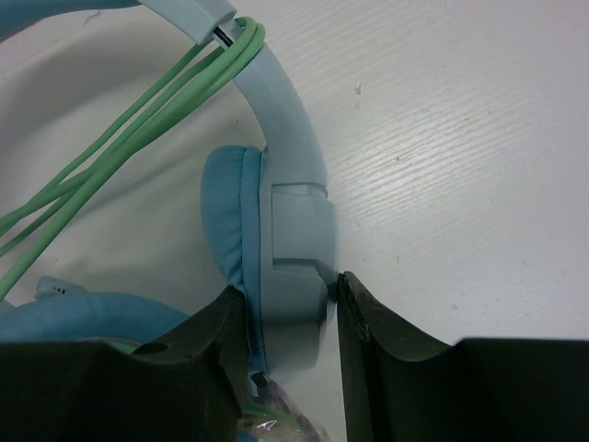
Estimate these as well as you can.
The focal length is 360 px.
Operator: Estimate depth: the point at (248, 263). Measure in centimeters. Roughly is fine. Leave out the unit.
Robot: 12
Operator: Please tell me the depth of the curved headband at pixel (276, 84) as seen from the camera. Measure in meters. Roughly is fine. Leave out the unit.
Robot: 0.11
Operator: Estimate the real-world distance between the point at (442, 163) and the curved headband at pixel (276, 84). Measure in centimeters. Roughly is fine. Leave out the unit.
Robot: 13
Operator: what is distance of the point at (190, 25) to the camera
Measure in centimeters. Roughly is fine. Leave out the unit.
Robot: 10
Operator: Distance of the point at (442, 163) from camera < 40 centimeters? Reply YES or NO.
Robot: YES
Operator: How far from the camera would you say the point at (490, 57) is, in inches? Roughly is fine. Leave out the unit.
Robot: 8
